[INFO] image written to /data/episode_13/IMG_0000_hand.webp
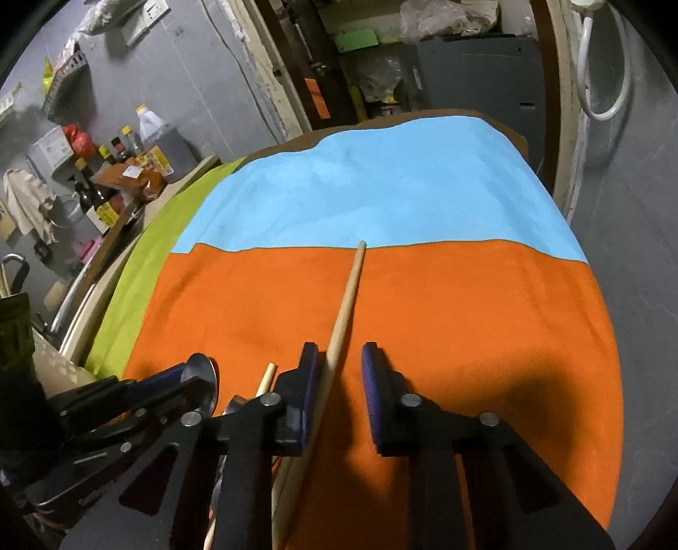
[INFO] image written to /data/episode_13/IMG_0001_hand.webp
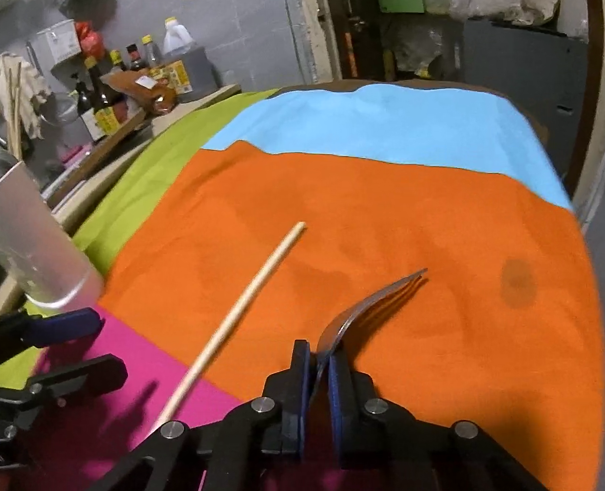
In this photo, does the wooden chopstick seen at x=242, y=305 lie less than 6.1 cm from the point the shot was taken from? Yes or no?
No

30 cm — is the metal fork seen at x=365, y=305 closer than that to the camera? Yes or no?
Yes

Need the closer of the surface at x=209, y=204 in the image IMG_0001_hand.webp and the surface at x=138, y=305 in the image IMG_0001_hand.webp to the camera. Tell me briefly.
Closer: the surface at x=138, y=305 in the image IMG_0001_hand.webp

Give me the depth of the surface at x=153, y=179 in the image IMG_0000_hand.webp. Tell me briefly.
Roughly 54.3 cm.

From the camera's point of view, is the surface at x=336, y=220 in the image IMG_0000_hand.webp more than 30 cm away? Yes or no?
No

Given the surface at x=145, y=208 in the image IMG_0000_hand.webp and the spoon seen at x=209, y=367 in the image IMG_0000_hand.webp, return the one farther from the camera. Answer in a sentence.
The surface at x=145, y=208 in the image IMG_0000_hand.webp is deeper.

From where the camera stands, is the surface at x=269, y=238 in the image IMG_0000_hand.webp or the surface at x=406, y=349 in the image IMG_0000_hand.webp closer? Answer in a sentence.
The surface at x=406, y=349 in the image IMG_0000_hand.webp is closest.

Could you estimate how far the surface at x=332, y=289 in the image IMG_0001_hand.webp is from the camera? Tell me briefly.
Looks like 14.8 cm.

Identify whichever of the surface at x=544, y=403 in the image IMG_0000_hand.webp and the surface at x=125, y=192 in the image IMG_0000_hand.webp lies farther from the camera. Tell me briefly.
The surface at x=125, y=192 in the image IMG_0000_hand.webp.

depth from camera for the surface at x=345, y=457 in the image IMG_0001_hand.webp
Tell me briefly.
Approximately 6.1 cm.

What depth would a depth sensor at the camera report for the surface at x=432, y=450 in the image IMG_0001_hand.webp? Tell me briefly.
Looks like 5.7 cm.

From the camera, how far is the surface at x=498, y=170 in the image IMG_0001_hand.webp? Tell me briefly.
17.6 cm from the camera.

